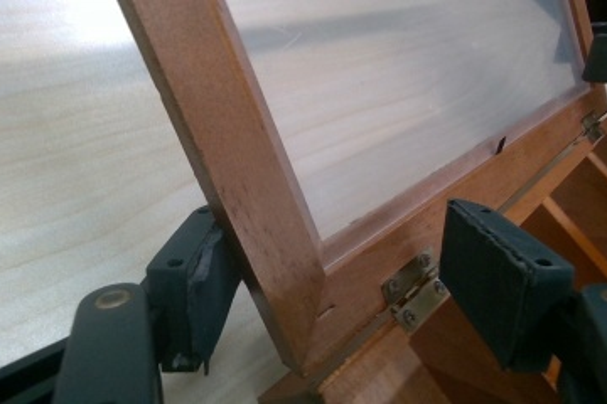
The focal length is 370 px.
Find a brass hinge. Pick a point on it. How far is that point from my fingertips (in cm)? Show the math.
Where the fingertips would meet: pixel (336, 223), depth: about 11.2 cm
Brass hinge: pixel (415, 293), depth: about 9.1 cm
Ahead = object depth - fingertip depth = 9.1 - 11.2 = -2.1 cm
Right of the fingertips: about 1.8 cm
Down from the fingertips: about 1.6 cm
Total distance = sqrt(ahead^2 + right^2 + down^2) = sqrt((-2.1)^2 + 1.8^2 + 1.6^2) = 3.2 cm
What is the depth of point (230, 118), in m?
0.07
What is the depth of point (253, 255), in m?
0.07
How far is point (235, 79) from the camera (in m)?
0.07
